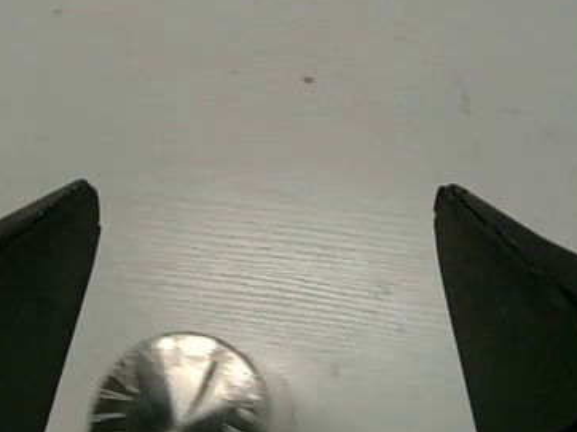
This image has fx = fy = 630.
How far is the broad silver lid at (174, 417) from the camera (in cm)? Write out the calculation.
Real size ≈ 6.8 cm
Endpoints: (90, 417), (270, 417)
Size in the image = 270 - 90 = 180 px
Distance = focal length * real size / size in the image = 630 * 6.8 / 180 = 23.8 cm
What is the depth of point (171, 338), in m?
0.24
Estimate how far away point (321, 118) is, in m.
0.44
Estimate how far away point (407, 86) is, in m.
0.44
